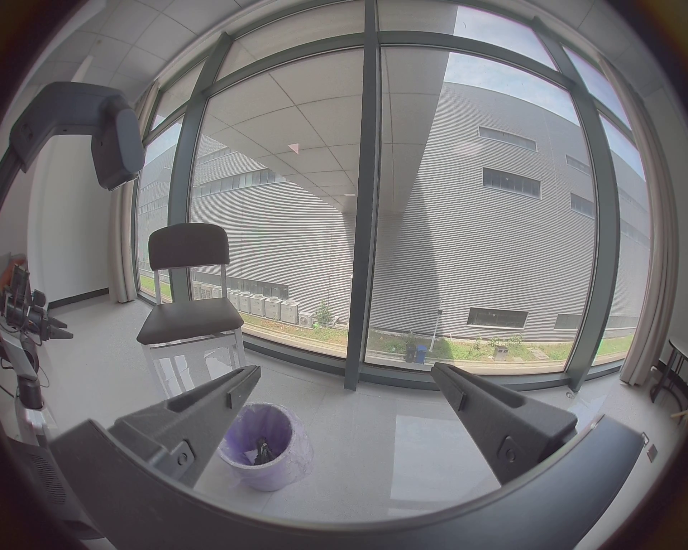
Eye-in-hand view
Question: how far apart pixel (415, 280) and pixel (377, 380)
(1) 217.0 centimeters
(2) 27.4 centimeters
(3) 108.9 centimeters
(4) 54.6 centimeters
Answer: 4

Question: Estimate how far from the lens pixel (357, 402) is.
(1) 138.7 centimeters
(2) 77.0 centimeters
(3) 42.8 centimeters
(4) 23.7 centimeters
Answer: 2

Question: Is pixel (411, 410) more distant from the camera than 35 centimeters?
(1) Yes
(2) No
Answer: 1

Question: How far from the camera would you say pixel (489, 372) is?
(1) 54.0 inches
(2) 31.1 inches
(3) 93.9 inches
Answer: 2

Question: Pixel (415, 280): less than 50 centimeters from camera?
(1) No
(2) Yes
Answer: 1

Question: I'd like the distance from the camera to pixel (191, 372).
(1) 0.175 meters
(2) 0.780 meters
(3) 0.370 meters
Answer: 2

